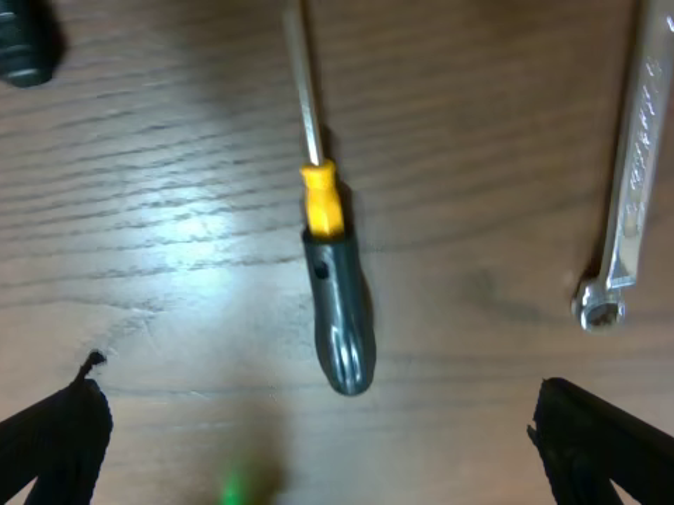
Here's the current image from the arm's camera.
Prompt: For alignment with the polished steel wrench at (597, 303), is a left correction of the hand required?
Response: Nope

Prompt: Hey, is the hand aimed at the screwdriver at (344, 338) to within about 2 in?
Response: Yep

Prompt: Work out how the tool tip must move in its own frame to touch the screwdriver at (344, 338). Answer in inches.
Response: 0.4 in right / 1.1 in down / 2.6 in forward

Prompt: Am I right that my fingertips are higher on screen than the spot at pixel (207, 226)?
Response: Nope

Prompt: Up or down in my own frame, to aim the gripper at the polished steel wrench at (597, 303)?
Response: Down

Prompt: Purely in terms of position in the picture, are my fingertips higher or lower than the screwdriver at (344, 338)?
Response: Lower

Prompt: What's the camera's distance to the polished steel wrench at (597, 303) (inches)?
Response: 7.1 in

